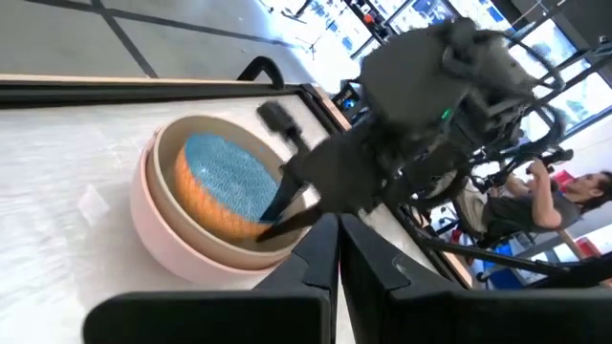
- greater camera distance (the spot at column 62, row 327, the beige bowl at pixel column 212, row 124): the beige bowl at pixel column 212, row 124
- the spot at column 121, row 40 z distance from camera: 164.8 cm
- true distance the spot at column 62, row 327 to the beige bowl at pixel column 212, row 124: 21.3 cm
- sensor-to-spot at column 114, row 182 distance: 31.9 cm
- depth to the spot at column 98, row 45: 150.8 cm
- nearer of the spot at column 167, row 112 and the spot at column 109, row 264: the spot at column 109, row 264
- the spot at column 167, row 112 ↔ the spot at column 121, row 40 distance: 158.5 cm
